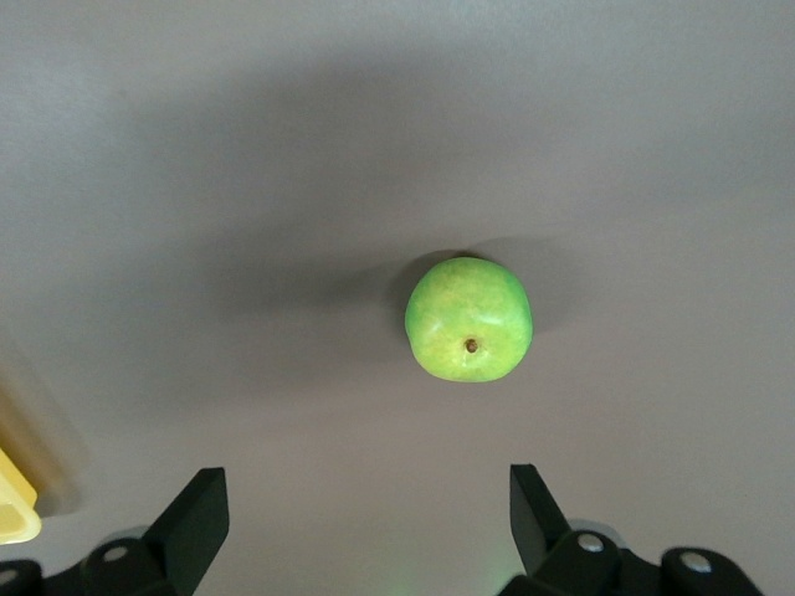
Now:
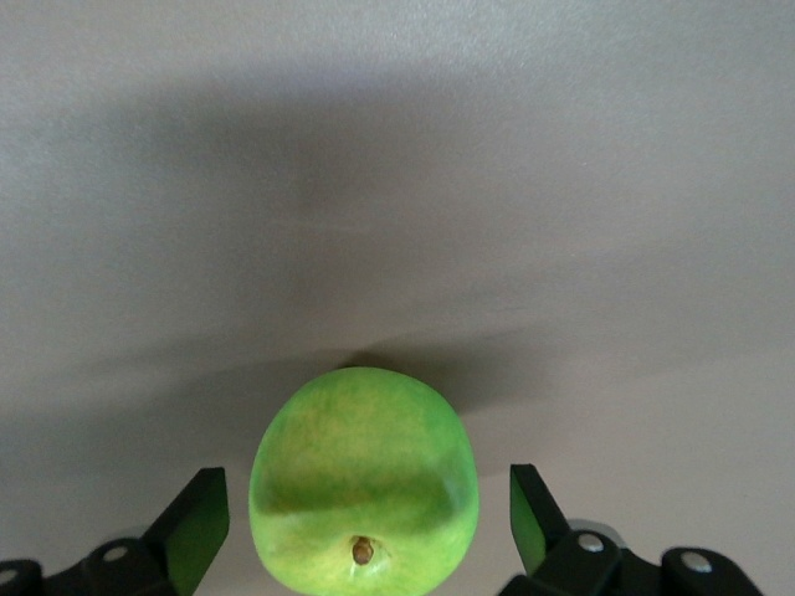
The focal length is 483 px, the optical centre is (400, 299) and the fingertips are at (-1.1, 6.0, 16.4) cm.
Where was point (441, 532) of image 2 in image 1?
[513, 332]
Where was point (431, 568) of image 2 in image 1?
[508, 354]
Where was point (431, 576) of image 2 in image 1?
[509, 360]
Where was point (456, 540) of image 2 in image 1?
[522, 338]
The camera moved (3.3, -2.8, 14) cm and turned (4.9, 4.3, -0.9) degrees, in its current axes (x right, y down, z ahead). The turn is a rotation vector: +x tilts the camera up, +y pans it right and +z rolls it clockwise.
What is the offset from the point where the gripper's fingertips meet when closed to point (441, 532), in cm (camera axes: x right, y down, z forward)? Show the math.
Match in image 1: (513, 332)
Lens distortion: small
With the camera's turn undone = (513, 332) rotated by (-4.9, -4.3, 0.9) degrees = (475, 375)
Shift in y = 375 - 532 = -157 px
Pixels from centre = 375 - 299 = 76 px
Depth = (focal length * move down - pixels from centre * move ahead) / shift = (483 * (-2.8) - 76 * 14) / (-157) = (-1352.4 - 1064) / (-157) = -2416.4 / (-157) = 15.4 cm
Right of the camera = (x - centre x) * depth / focal length = (441 - 400) * 15.4 / 483 = 1.3 cm
Down from the camera = (y - centre y) * depth / focal length = (532 - 299) * 15.4 / 483 = 7.4 cm
From the fingertips = (right, down, depth) - fingertips = (1.3, 7.4, 15.4) - (-1.1, 6.0, 16.4) = (2.4, 1.4, -1.0) cm
Would the fingertips close on that exact spot? maybe
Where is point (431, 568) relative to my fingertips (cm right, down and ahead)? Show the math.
Match in image 1: (508, 354)
Lens distortion: small
With the camera's turn undone = (508, 354) rotated by (-4.9, -4.3, 0.9) degrees = (470, 397)
Shift in y = 397 - 568 = -171 px
Pixels from centre = 397 - 299 = 98 px
Depth = (focal length * move down - pixels from centre * move ahead) / shift = (483 * (-2.8) - 98 * 14) / (-171) = (-1352.4 - 1372) / (-171) = -2724.4 / (-171) = 15.9 cm
Right of the camera = (x - centre x) * depth / focal length = (431 - 400) * 15.9 / 483 = 1.0 cm
Down from the camera = (y - centre y) * depth / focal length = (568 - 299) * 15.9 / 483 = 8.9 cm
From the fingertips = (right, down, depth) - fingertips = (1.0, 8.9, 15.9) - (-1.1, 6.0, 16.4) = (2.1, 2.9, -0.5) cm
Would the fingertips close on that exact spot? no
